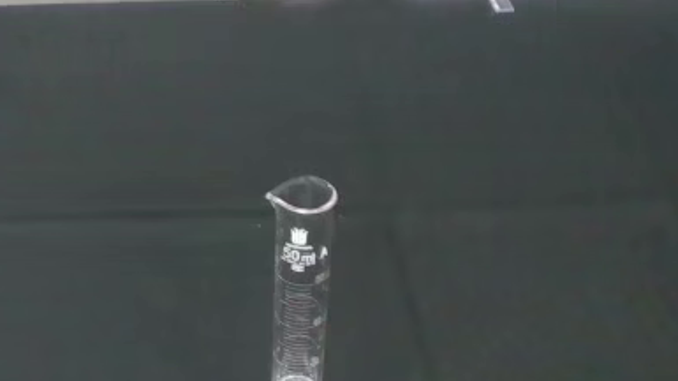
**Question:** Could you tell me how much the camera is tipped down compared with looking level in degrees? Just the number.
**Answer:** 36

